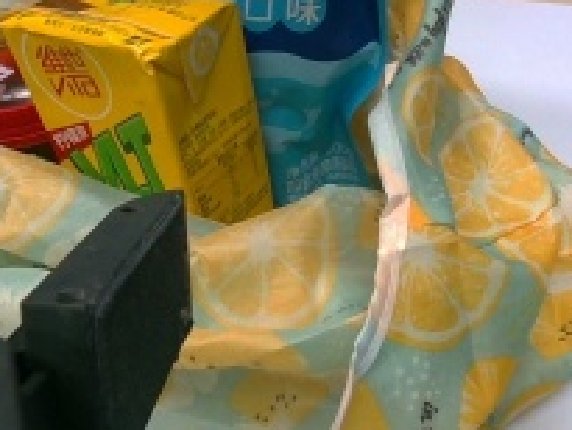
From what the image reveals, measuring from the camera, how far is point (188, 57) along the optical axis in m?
0.17

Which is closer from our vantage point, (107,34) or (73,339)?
(73,339)

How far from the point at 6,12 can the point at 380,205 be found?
18.3cm

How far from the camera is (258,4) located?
7.80 inches

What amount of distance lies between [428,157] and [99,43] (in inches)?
3.94

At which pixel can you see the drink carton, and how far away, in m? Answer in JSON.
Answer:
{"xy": [140, 93], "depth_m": 0.176}

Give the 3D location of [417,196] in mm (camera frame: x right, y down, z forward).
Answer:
(37, -5, 168)

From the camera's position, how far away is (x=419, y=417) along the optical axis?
148 millimetres

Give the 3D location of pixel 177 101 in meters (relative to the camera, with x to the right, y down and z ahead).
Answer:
(-0.031, -0.033, 0.178)

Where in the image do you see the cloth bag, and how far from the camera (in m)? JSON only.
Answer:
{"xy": [442, 275], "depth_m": 0.158}

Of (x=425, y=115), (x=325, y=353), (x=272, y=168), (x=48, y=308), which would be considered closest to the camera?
(x=48, y=308)

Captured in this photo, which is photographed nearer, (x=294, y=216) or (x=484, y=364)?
(x=484, y=364)

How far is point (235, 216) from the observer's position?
8.71 inches

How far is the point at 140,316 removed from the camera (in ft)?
0.27

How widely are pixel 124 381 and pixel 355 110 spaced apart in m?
0.17

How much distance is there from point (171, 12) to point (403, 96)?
0.07m

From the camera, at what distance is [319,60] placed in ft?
0.69

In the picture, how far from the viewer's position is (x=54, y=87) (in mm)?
199

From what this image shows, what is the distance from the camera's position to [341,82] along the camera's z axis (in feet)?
0.71
